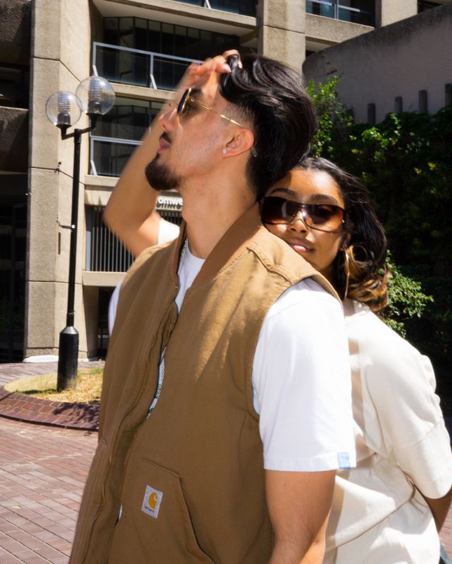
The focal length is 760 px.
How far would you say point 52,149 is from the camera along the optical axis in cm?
1859

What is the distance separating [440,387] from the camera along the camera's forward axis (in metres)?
12.3

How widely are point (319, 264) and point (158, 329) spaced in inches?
29.3

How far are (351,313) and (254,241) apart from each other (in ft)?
1.62

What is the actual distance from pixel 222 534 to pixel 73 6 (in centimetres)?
2032

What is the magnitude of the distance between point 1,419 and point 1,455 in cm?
243

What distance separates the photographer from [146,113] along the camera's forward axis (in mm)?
22638

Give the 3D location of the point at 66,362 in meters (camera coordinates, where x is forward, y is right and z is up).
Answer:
(11.89, -2.52, -1.28)

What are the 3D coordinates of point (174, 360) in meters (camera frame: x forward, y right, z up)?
(1.53, -0.10, -0.16)

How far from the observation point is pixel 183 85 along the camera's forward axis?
1.93 meters

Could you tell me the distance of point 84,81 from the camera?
37.5 feet

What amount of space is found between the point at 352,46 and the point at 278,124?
651 inches

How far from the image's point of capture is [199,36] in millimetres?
24547

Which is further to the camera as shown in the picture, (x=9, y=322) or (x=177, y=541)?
(x=9, y=322)

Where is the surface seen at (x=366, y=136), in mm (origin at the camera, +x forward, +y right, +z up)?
(15009, 2755, 2871)

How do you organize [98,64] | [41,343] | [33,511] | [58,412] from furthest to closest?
[98,64] > [41,343] > [58,412] > [33,511]

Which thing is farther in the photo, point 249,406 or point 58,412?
point 58,412

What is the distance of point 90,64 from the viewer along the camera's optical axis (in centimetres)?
2178

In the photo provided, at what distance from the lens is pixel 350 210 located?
2.31m

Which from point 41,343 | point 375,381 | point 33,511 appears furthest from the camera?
point 41,343

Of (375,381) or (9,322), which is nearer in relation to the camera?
(375,381)

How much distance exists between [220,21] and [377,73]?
806 centimetres

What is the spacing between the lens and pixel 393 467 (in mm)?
1796
